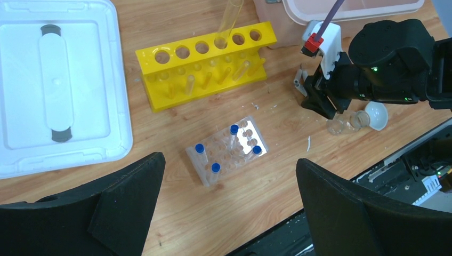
Is the white lid @ 63,93 to the gripper's left or to its right? left
how far till the fingertips are even with the white lid @ 63,93
Use centimetres. 20.7 cm
